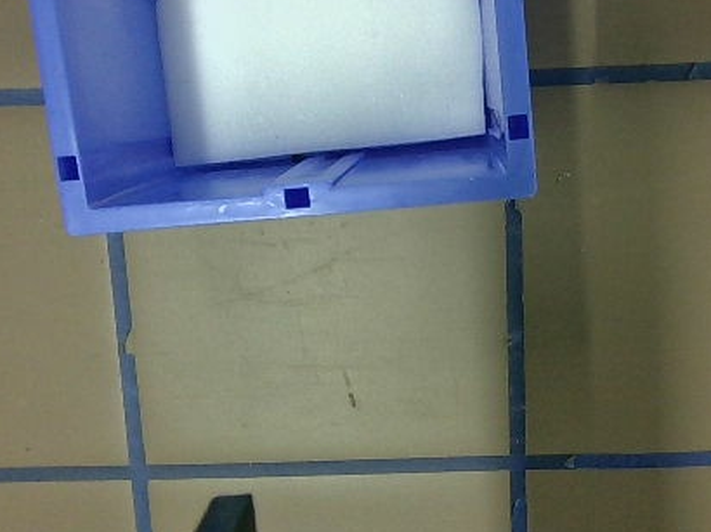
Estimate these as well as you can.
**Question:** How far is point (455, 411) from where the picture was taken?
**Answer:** 0.503 m

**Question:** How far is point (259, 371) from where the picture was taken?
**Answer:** 0.513 m

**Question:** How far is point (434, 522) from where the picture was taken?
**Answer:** 0.522 m

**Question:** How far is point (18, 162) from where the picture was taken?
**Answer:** 0.500 m

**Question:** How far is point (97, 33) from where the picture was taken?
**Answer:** 0.370 m

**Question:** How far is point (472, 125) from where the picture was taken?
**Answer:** 0.424 m

